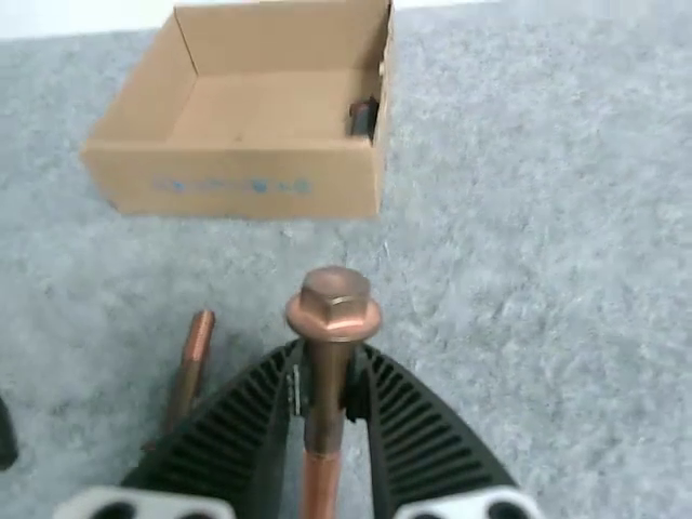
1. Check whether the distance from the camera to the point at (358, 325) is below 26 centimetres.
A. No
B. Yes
B. Yes
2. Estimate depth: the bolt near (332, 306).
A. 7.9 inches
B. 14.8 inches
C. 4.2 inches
C. 4.2 inches
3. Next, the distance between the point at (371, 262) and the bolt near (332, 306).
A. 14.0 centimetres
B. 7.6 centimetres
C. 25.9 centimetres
A. 14.0 centimetres
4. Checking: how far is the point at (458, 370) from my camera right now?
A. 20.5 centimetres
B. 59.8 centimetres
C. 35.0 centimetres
A. 20.5 centimetres
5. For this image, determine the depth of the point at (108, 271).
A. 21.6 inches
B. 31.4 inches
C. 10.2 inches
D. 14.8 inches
C. 10.2 inches
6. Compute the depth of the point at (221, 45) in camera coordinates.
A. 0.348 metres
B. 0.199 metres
A. 0.348 metres
